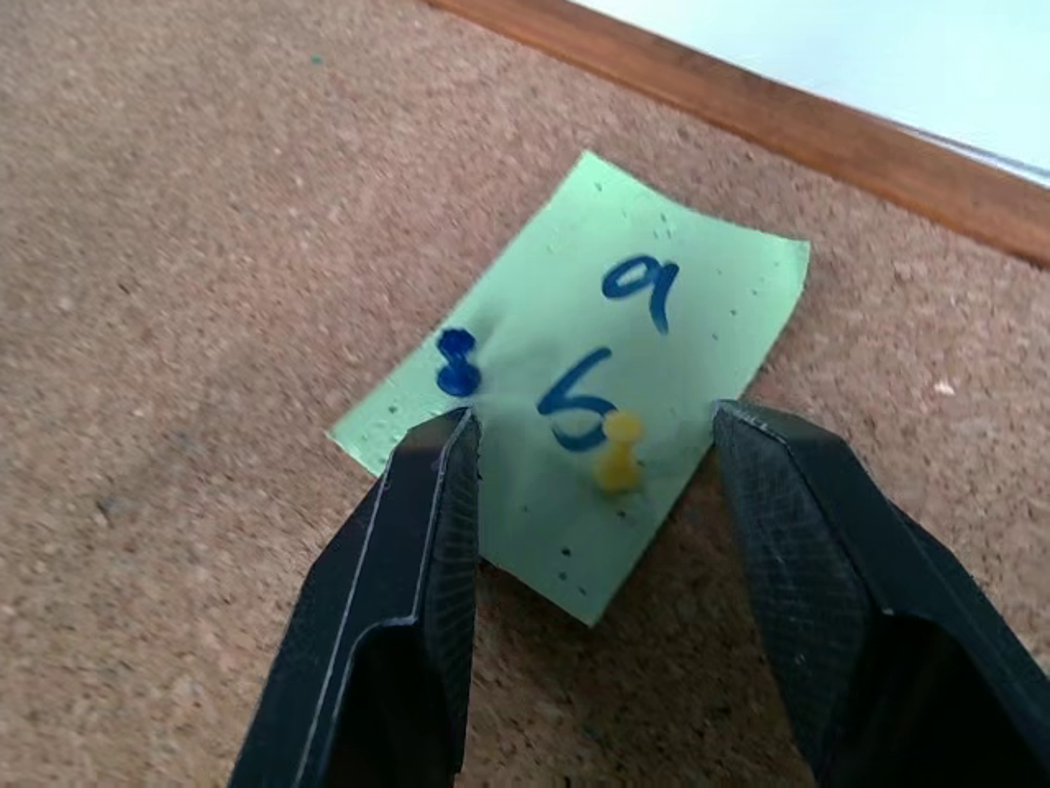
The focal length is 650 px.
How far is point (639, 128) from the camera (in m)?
0.140
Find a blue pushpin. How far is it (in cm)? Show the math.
Pixel: (456, 378)
Opposite edges: (458, 329), (458, 396)
Apparent span = 396 − 329 = 67 px
Actual span ≈ 1.1 cm
Distance from the camera = focal length × actual span / apparent span = 650 × 1.1 / 67 = 10.7 cm
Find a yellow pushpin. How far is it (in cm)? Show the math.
Pixel: (617, 475)
Opposite edges: (617, 493), (620, 411)
Apparent span = √((620 − 617)² + (493 − 411)²) = 82 px
Actual span ≈ 1.4 cm
Distance from the camera = focal length × actual span / apparent span = 650 × 1.4 / 82 = 11.1 cm
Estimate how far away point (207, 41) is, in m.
0.167
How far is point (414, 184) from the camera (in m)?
0.136
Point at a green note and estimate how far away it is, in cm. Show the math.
Pixel: (673, 329)
Opposite edges: (474, 285), (710, 443)
Apparent span = √((710 − 474)² + (443 − 285)²) = 284 px
Actual span ≈ 5.1 cm
Distance from the camera = focal length × actual span / apparent span = 650 × 5.1 / 284 = 11.7 cm
